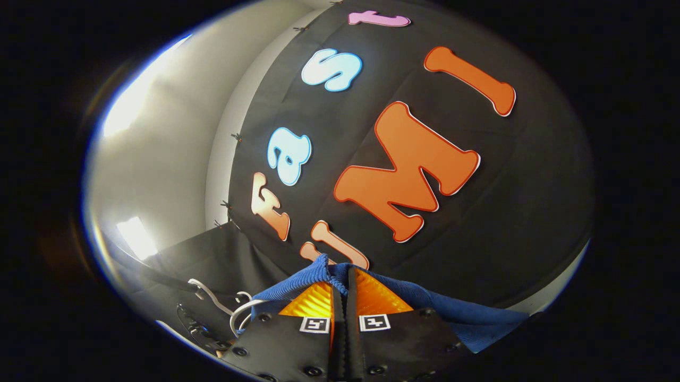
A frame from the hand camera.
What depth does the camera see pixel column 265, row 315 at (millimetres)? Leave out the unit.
62

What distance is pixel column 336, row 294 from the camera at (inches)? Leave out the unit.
3.8

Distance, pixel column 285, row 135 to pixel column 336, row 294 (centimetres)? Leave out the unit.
69.7

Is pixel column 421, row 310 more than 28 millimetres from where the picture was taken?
Yes

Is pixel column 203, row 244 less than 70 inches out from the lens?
Yes

